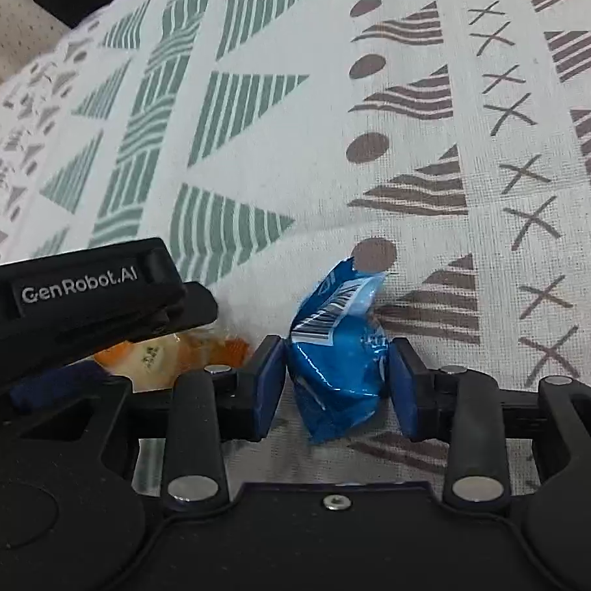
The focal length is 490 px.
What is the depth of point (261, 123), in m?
0.236
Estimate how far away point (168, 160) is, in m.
0.260
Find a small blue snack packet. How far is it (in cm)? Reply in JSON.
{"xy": [340, 363], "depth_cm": 12.6}
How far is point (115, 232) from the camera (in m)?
0.257
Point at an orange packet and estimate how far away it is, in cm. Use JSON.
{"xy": [168, 354], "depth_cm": 16.9}
